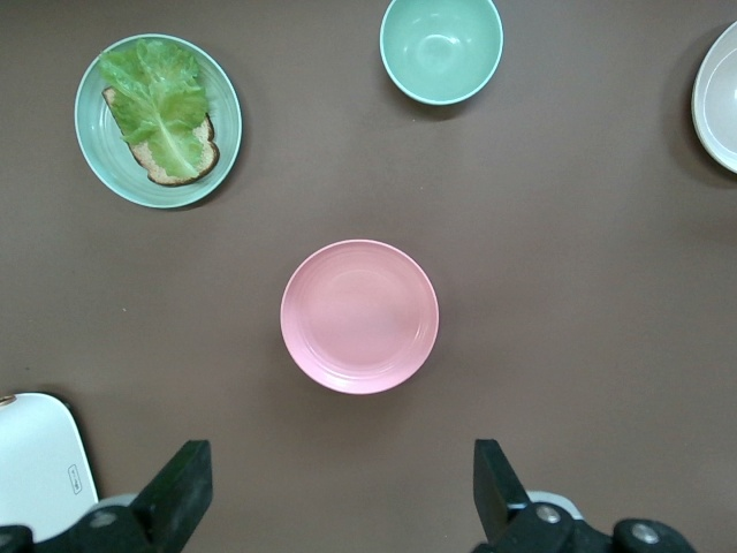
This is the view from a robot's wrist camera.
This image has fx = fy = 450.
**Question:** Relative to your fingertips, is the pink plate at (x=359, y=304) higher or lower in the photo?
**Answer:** higher

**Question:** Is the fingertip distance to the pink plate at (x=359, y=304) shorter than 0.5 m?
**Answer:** yep

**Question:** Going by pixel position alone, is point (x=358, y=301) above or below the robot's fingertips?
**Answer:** above

